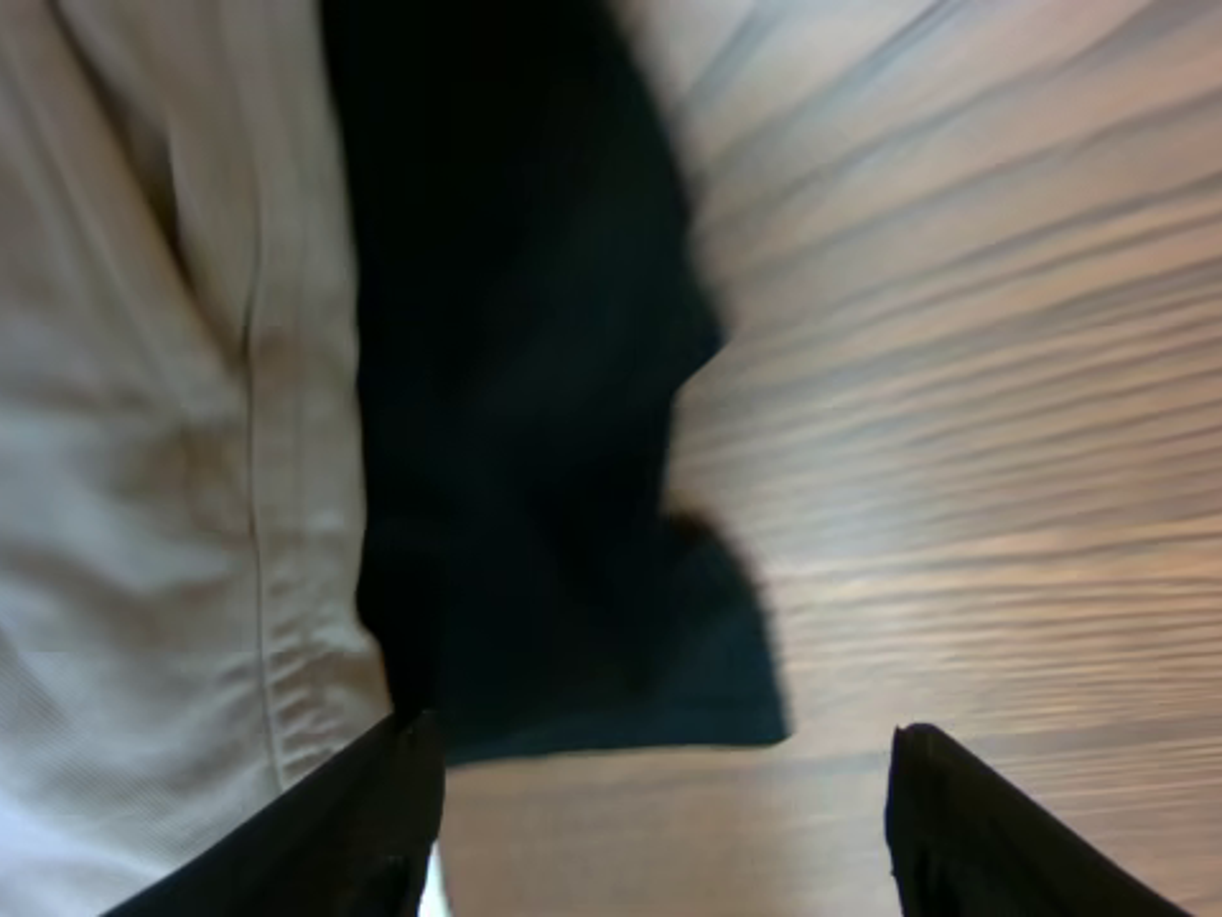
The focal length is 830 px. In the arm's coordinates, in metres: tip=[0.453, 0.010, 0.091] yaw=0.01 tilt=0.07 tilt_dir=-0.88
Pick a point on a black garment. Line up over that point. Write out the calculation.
Black garment: at (558, 610)
Where the gripper would land: (651, 403)
Error right in the picture ≈ -0.023 m
Error up in the picture ≈ -0.057 m
Picture right, in the arm's axes = (cos(yaw), sin(yaw)) = (cos(0.01), sin(0.01)) = (1.000, 0.010)
Picture up, in the arm's axes = (-sin(yaw), cos(yaw)) = (-0.010, 1.000)
Move = error right × picture right + error up × picture up = -0.023 × (1.000, 0.010) + (-0.057) × (-0.010, 1.000) = (-0.022, -0.057) m
Goal = tip + move = (0.453, 0.010) + (-0.022, -0.057) = (0.431, -0.047) m
Length of the move = √((-0.022)² + (-0.057)²) = 0.061 m
Lined up before moving (within 0.02 m)? 0.061 ≥ 0.02, so no
